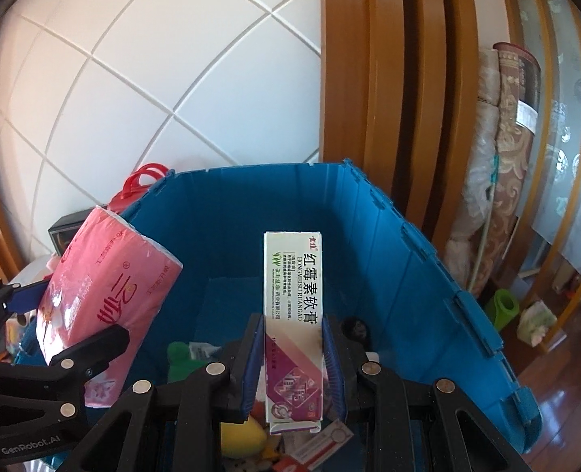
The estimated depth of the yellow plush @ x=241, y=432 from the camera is 22.0 cm.
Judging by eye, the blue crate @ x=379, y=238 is 34.9 cm from the camera.
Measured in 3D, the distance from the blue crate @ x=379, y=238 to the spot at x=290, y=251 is 25.7 cm.
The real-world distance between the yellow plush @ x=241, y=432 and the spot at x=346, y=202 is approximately 42.4 cm.
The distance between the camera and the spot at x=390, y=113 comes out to 55.6 cm.
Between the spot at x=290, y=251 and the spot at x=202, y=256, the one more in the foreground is the spot at x=290, y=251.
